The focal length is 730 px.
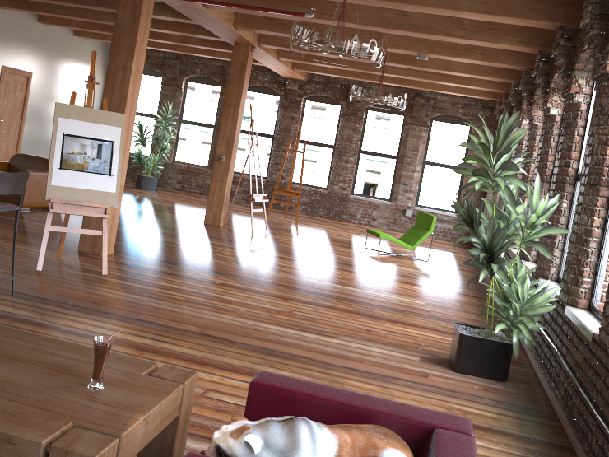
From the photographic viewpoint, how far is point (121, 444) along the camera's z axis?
2299mm

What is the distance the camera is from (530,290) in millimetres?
5992

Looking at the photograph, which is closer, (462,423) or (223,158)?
(462,423)

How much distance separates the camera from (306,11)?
8809mm

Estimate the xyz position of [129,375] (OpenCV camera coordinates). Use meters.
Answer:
(-0.67, 0.56, 2.82)

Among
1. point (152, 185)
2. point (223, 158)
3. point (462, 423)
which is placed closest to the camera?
point (462, 423)

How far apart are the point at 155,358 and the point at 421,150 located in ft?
40.5

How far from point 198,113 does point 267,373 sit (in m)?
15.0

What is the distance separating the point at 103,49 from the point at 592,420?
15216mm

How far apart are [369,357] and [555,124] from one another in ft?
13.3

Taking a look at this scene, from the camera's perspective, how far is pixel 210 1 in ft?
27.4

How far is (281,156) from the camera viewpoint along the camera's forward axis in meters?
16.9

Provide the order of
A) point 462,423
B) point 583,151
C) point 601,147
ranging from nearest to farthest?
1. point 462,423
2. point 601,147
3. point 583,151

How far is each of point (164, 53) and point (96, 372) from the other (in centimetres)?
1555

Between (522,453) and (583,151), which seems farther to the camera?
(583,151)

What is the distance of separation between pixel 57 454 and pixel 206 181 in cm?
1533

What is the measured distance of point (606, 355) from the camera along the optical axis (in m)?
4.30

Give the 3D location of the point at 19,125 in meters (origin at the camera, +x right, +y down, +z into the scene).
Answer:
(-5.69, -2.05, 14.36)

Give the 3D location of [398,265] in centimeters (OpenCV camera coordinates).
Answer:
(146, 57, 1140)

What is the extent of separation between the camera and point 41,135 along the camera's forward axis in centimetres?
1521

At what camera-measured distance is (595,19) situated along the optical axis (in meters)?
5.51

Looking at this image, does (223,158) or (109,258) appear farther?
(223,158)

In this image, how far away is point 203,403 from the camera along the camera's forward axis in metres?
4.21
